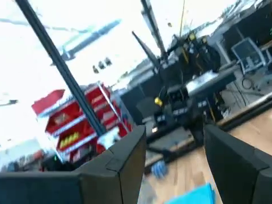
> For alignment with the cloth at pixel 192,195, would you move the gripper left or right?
right
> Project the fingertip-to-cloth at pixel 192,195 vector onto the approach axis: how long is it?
around 10.1in
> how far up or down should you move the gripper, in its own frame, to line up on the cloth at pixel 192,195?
12.9in down
